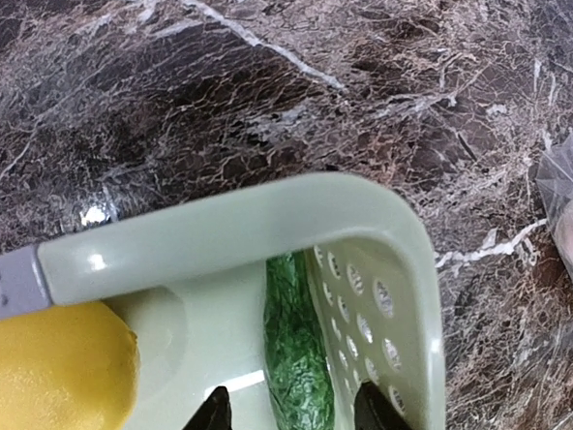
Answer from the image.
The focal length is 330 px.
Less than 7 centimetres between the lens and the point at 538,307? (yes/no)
No.

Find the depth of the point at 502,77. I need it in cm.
14.3 centimetres.

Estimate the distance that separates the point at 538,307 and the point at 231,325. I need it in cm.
18.7 centimetres.

